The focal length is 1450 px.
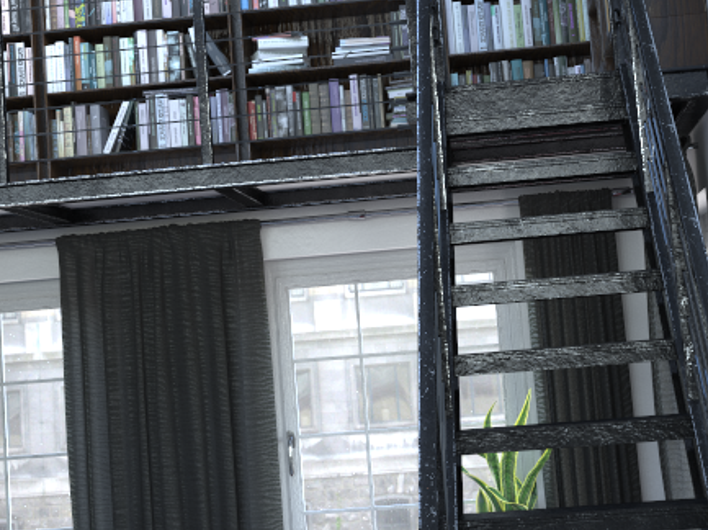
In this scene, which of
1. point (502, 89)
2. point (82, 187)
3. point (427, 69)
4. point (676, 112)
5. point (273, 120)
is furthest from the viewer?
point (273, 120)

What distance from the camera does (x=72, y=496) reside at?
21.5 feet

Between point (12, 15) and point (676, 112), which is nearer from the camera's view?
point (676, 112)

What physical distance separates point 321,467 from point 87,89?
2.00 meters

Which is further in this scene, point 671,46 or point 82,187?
point 82,187

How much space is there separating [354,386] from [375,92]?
136 centimetres

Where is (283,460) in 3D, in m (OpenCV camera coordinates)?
(-0.32, 0.88, 6.65)

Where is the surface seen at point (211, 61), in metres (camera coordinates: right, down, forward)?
(-0.66, -0.94, 6.66)

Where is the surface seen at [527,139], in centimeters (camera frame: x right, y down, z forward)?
(66, -48, 552)

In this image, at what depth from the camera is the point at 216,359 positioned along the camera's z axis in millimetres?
6446

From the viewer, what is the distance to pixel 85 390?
257 inches

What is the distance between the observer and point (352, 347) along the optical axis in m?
6.66

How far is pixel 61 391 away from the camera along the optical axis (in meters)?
6.81

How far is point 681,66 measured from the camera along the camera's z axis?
4.42 metres

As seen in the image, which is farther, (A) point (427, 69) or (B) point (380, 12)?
(B) point (380, 12)

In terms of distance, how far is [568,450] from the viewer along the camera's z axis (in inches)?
247

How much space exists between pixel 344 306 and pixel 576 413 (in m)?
1.17

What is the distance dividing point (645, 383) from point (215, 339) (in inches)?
74.8

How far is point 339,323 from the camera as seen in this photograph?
6.67 m

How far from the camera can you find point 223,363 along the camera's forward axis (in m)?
6.44

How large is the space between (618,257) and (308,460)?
1.68 m

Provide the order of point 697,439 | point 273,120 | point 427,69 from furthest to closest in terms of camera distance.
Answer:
point 273,120, point 427,69, point 697,439

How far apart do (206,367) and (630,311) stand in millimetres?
1890
